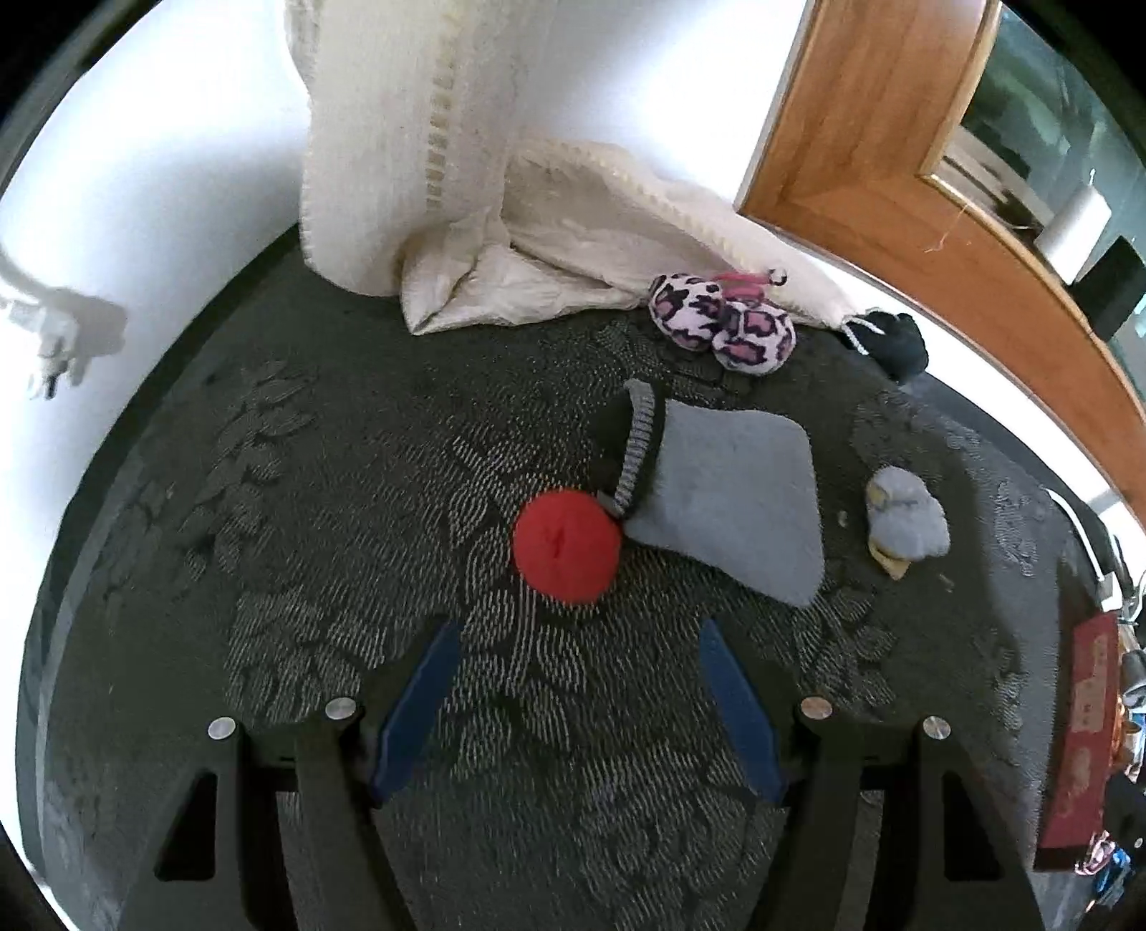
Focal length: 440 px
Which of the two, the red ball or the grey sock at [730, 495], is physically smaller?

the red ball

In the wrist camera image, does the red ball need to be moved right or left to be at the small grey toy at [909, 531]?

right

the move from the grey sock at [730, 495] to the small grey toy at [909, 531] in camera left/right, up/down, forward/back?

right: 10.7 cm; down: 1.7 cm; forward: 1.3 cm

